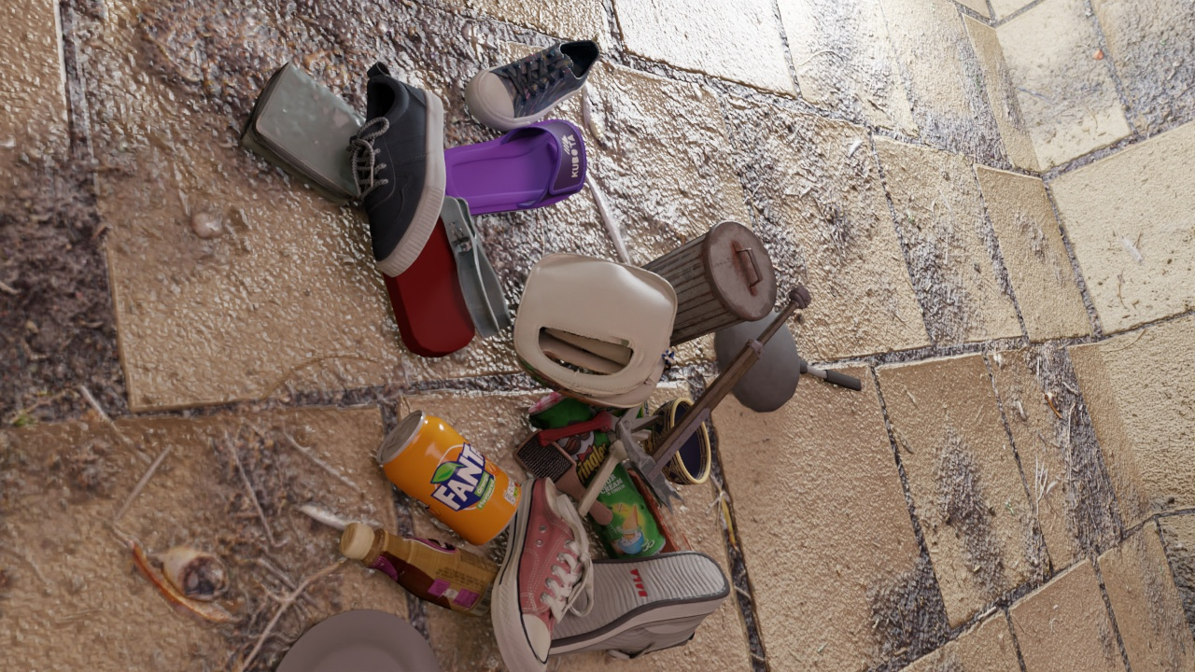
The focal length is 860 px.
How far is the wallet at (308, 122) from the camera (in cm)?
90.4
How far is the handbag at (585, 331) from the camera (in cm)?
100.6
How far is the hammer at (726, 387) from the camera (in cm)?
101.9
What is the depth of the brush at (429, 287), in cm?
94.5
